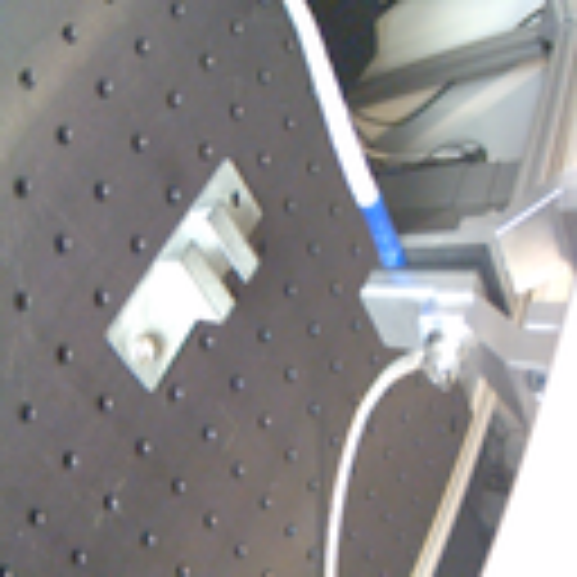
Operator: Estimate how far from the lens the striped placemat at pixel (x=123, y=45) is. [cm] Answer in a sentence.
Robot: This image doesn't seem to have a striped placemat in it.
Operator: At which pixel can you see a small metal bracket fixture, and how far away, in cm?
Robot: (x=191, y=272), 19.3 cm
